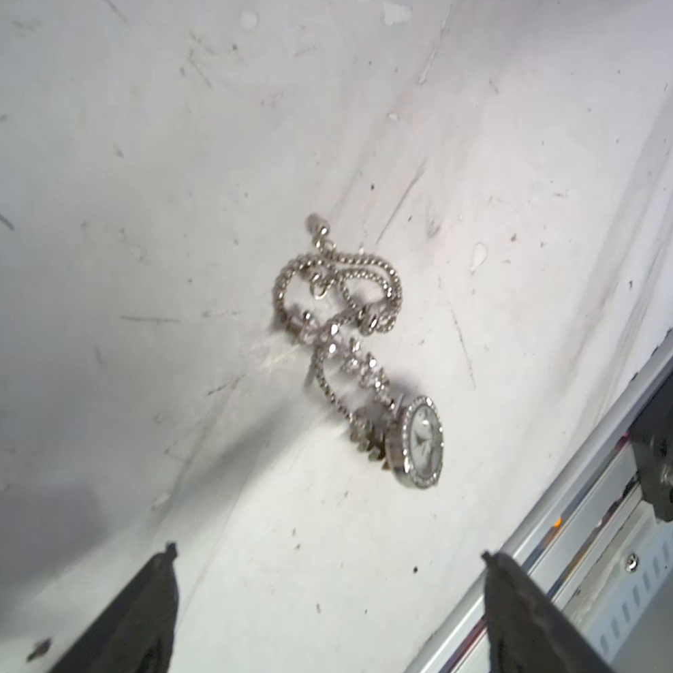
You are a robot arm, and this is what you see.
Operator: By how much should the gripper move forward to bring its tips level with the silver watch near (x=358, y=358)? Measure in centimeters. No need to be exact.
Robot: 6
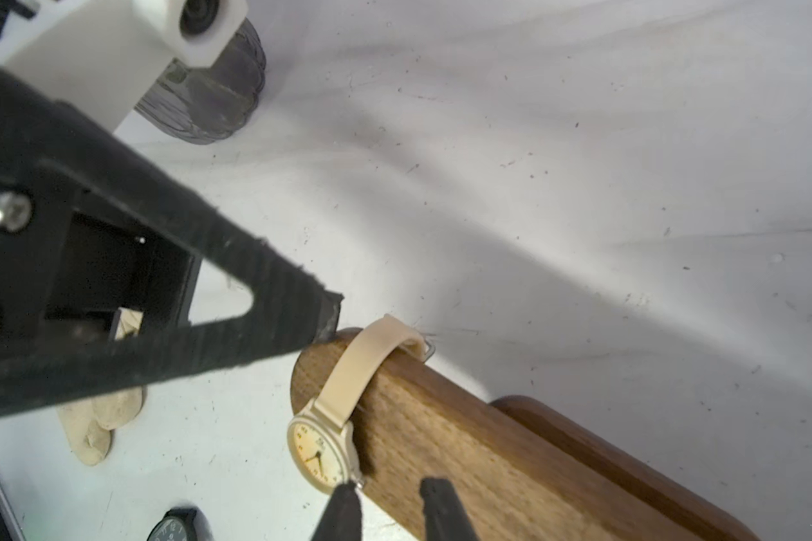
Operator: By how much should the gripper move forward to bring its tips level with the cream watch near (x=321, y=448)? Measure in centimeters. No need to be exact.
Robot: 5
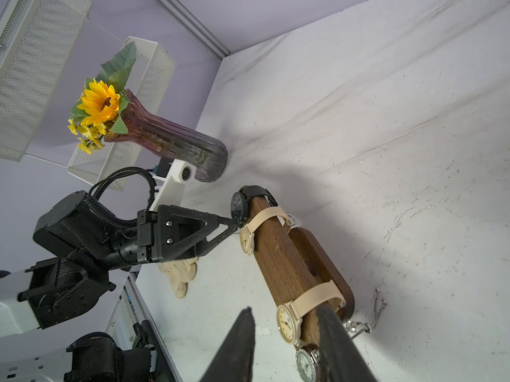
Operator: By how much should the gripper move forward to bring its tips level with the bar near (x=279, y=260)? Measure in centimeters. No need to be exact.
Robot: 12
